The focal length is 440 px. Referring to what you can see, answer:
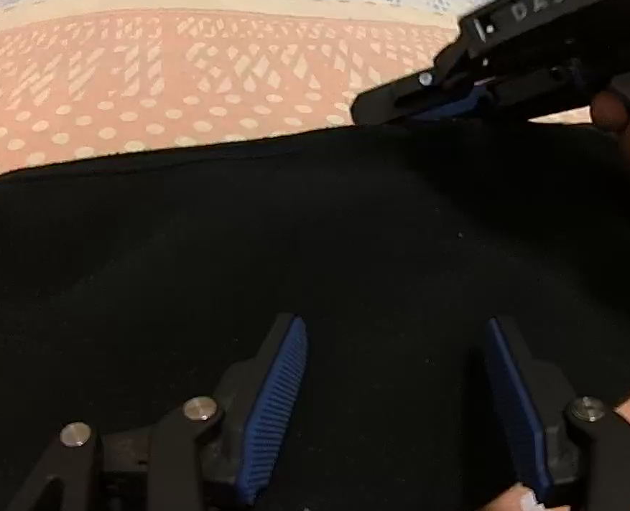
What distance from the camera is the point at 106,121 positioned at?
0.641 ft

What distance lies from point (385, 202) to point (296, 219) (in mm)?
36

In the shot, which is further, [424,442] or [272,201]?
[272,201]

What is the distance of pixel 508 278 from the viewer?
15.2 centimetres

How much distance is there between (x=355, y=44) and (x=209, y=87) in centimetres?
14.3

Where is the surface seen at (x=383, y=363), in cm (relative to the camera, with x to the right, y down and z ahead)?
(1.9, 3.2, 12.4)

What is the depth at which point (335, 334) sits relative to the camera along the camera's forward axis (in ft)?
0.424

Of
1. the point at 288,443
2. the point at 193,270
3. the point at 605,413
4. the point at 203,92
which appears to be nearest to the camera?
the point at 605,413

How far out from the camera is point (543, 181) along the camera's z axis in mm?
185

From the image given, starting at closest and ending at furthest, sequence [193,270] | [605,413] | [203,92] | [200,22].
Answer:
[605,413] → [193,270] → [203,92] → [200,22]

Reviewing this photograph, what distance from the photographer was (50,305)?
11.7 centimetres

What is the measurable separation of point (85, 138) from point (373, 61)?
8.32 inches

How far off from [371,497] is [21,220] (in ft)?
0.455

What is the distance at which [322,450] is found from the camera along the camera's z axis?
105 millimetres

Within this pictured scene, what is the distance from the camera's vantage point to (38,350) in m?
0.107

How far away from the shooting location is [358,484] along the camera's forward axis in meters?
0.100

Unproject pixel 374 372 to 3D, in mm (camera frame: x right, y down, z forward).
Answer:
(16, 34, 122)

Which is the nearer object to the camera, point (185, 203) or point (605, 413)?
point (605, 413)

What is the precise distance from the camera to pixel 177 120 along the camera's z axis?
0.676ft

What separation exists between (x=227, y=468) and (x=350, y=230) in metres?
0.100

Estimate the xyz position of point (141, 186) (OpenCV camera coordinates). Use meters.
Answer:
(-0.063, -0.023, 0.150)

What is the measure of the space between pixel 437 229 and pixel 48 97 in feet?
0.708

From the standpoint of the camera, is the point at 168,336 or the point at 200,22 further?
the point at 200,22
